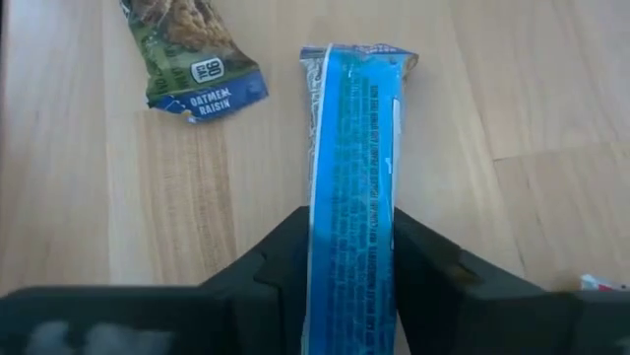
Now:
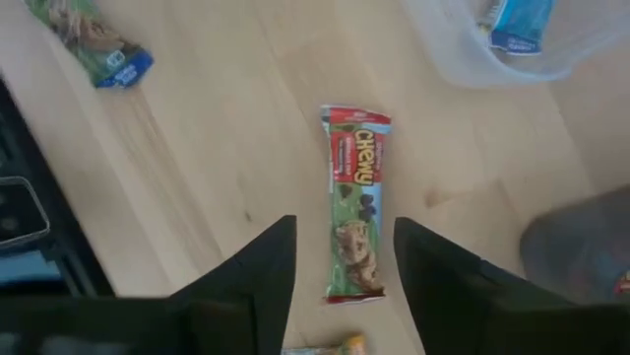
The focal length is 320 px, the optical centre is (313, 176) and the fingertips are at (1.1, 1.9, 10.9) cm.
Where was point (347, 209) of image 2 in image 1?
out of view
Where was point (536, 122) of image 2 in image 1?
out of view
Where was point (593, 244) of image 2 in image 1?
out of view
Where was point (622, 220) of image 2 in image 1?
out of view
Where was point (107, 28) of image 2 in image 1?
[218, 18]
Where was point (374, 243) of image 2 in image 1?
out of view
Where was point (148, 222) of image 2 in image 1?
out of view
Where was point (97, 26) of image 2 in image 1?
[202, 10]
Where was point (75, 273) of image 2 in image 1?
out of view
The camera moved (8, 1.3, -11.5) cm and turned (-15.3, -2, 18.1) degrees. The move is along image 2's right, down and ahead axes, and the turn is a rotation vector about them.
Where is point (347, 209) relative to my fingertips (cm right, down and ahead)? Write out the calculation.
In image 1: out of view, so can't triangulate
Estimated depth ≈ 19.5 cm
Right of the camera = (x − centre x) × depth ÷ focal length = (347 − 313) × 19.5 ÷ 320 = 2.1 cm
Down from the camera = (y − centre y) × depth ÷ focal length = (209 − 176) × 19.5 ÷ 320 = 2.0 cm
Offset = (right, down, depth) − fingertips = (2.1, 2.0, 19.5) − (1.1, 1.9, 10.9) = (1.0, 0.1, 8.6) cm
Would closing now pinch that exact spot? no
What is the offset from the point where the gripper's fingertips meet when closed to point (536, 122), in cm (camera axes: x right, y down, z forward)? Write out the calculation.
In image 1: out of view, so can't triangulate
Estimated depth ≈ 19.5 cm
Right of the camera ≈ 13.8 cm
Down from the camera ≈ -3.3 cm
Offset = (right, down, depth) − fingertips = (13.8, -3.3, 19.5) − (1.1, 1.9, 10.9) = (12.7, -5.2, 8.6) cm
Would closing now pinch that exact spot? no
